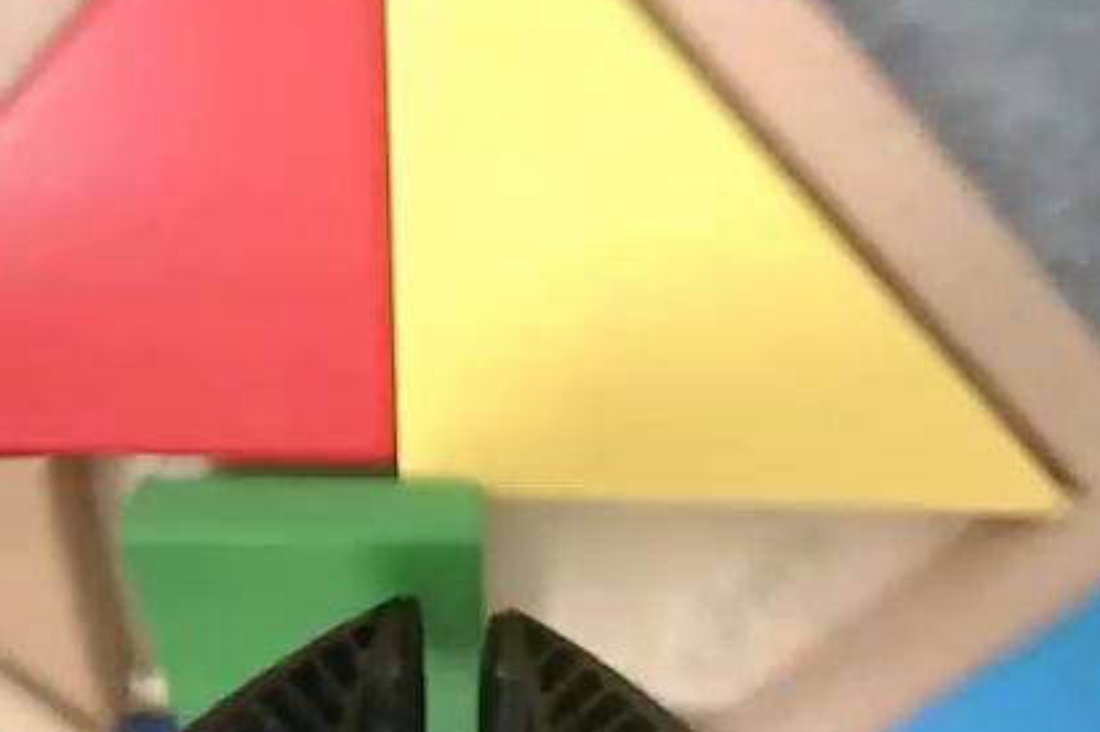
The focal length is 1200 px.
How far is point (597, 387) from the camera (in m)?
0.120
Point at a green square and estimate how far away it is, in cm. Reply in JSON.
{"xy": [246, 565], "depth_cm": 12.0}
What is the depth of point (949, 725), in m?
0.138
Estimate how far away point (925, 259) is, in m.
0.115
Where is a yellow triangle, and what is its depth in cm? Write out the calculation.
Position in the image: (637, 318)
Endpoints: (401, 442), (751, 134)
Size in the image = sqrt((751 - 401)^2 + (442 - 134)^2) = 466 px
Actual size ≈ 4.5 cm
Distance = focal length * actual size / size in the image = 1200 * 4.5 / 466 = 11.6 cm
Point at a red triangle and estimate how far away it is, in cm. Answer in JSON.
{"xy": [145, 264], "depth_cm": 11.5}
